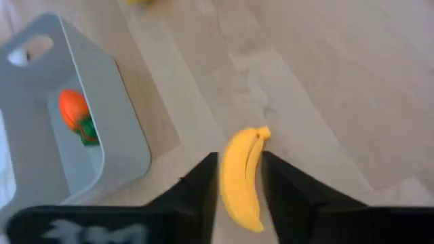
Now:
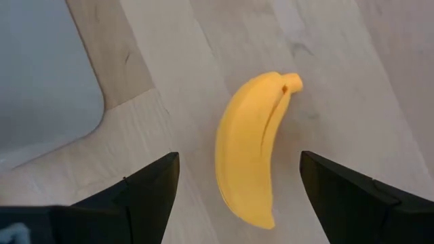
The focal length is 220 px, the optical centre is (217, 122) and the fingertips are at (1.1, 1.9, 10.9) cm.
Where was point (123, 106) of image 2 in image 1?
[162, 157]
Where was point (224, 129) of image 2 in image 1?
[222, 163]
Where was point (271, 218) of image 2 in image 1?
[260, 223]
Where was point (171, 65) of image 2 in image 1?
[191, 128]
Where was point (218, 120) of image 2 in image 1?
[222, 160]
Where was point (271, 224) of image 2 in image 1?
[261, 227]
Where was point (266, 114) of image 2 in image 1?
[246, 151]
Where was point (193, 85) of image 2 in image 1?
[204, 139]
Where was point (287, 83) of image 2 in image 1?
[259, 133]
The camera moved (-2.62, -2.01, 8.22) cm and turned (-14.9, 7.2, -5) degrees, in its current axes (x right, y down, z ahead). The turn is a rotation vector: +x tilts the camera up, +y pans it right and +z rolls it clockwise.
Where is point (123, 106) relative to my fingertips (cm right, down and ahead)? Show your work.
Same point in image 1: (162, 157)
Lens distortion: small
With the camera's turn undone = (162, 157) rotated by (14.9, -7.2, 5) degrees = (131, 93)
Parallax in y = 93 − 106 = -13 px
Pixels from centre = 93 − 122 = -29 px
Depth = (focal length × move down − pixels from centre × move ahead) / parallax = (220 × (-2.01) − (-29) × 8.22) / (-13) = (-442.2 − (-238.38)) / (-13) = -203.82 / (-13) = 15.7 cm
Right of the camera = (x − centre x) × depth / focal length = (123 − 217) × 15.7 / 220 = -6.7 cm
Down from the camera = (y − centre y) × depth / focal length = (106 − 122) × 15.7 / 220 = -1.1 cm
From the fingertips = (right, down, depth) − fingertips = (-6.7, -1.1, 15.7) − (1.1, 1.9, 10.9) = (-7.8, -3.0, 4.8) cm
Would the fingertips close on that exact spot? no
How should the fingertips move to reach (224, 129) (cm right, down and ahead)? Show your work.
Same point in image 1: (222, 163)
Lens distortion: small
With the camera's turn undone = (222, 163) rotated by (14.9, -7.2, 5) degrees = (193, 104)
Parallax in x = 193 − 224 = -31 px
Pixels from centre = 193 − 217 = -24 px
Depth = (focal length × move right − pixels from centre × move ahead) / parallax = (220 × (-2.62) − (-24) × 8.22) / (-31) = (-576.4 − (-197.28)) / (-31) = -379.12 / (-31) = 12.2 cm
Right of the camera = (x − centre x) × depth / focal length = (224 − 217) × 12.2 / 220 = 0.4 cm
Down from the camera = (y − centre y) × depth / focal length = (129 − 122) × 12.2 / 220 = 0.4 cm
From the fingertips = (right, down, depth) − fingertips = (0.4, 0.4, 12.2) − (1.1, 1.9, 10.9) = (-0.7, -1.5, 1.3) cm
Would the fingertips close on that exact spot? no
